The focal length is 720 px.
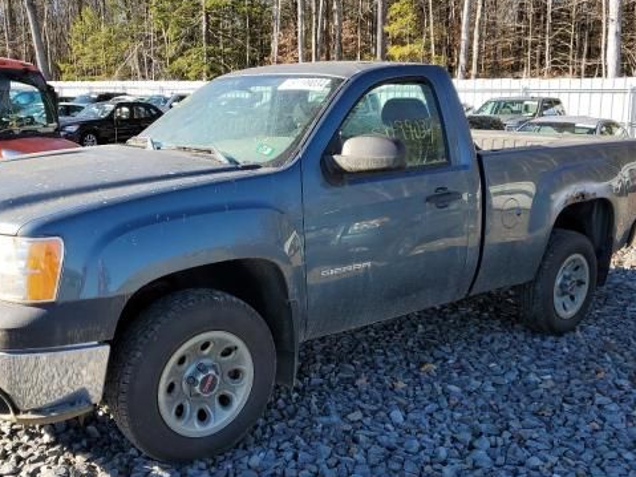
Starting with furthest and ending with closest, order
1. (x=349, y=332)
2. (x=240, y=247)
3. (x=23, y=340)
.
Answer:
1. (x=349, y=332)
2. (x=240, y=247)
3. (x=23, y=340)

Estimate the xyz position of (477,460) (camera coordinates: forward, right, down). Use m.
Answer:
(3.62, 0.79, 1.10)

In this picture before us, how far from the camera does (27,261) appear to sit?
2836 mm

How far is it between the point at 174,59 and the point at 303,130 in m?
42.2

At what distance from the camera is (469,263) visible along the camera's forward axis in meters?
4.60

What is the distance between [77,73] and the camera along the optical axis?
54759 millimetres

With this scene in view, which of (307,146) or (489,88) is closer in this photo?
(307,146)

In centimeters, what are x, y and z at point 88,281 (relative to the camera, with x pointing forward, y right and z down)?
(290, -94, 17)

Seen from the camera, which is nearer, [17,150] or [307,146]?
[307,146]

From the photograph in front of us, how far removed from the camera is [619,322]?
5867mm

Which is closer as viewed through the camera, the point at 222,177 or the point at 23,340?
the point at 23,340

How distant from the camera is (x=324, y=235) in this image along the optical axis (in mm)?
3728

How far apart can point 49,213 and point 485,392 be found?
2799mm

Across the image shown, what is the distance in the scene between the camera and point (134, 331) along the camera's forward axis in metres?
3.16

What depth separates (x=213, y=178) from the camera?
344 cm

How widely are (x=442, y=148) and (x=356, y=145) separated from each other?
0.96m

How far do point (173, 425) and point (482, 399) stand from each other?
76.8 inches

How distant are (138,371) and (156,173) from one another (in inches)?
38.9

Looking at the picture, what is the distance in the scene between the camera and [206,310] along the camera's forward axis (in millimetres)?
3274

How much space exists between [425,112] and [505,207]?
0.85m

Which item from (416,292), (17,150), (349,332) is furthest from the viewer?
(17,150)

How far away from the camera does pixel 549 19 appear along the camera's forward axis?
124 ft

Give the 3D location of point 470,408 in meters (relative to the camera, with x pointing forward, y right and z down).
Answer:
(4.22, 0.88, 0.98)
